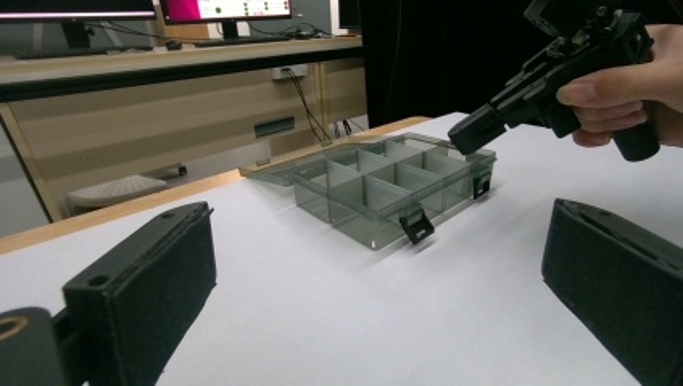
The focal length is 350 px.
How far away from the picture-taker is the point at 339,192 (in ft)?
1.105

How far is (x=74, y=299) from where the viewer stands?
0.173ft

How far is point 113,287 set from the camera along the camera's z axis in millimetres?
54

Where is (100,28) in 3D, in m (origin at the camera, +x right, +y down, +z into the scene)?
(-1.151, -0.790, 1.655)

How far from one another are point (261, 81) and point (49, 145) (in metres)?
0.747

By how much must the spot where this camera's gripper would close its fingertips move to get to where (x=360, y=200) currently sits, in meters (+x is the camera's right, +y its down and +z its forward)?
(0.009, 0.000, 0.243)

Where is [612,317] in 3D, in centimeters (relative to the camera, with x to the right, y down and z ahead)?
(5.7, 2.6, 7.3)

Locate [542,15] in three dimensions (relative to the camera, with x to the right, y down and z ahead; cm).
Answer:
(13.8, -12.3, 23.8)

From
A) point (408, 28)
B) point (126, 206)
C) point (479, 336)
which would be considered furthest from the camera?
point (408, 28)

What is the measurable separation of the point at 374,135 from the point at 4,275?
1.656 ft

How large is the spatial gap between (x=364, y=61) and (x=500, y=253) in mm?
1372

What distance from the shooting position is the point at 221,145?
55.92 inches

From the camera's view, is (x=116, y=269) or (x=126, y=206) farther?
(x=126, y=206)

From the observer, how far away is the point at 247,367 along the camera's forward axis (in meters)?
0.205

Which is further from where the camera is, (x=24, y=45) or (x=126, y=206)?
(x=24, y=45)

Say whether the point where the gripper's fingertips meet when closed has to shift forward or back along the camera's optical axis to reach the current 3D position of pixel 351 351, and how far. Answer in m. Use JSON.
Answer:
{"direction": "forward", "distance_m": 0.098}

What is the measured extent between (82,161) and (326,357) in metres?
1.314

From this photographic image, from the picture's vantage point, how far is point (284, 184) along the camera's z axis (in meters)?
0.421

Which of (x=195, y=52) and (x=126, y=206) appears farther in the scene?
(x=195, y=52)

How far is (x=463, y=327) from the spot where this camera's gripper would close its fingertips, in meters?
0.152

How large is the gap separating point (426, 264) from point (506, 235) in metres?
0.089

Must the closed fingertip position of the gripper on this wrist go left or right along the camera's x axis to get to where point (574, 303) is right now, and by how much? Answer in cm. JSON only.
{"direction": "right", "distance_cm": 4.6}

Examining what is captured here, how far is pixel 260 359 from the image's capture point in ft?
0.687

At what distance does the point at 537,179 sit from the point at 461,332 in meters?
0.274

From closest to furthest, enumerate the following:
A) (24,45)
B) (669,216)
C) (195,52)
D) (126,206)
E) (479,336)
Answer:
(479,336) → (669,216) → (126,206) → (195,52) → (24,45)

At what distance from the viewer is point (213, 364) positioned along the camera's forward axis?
20.8 cm

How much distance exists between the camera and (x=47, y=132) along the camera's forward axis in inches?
43.13
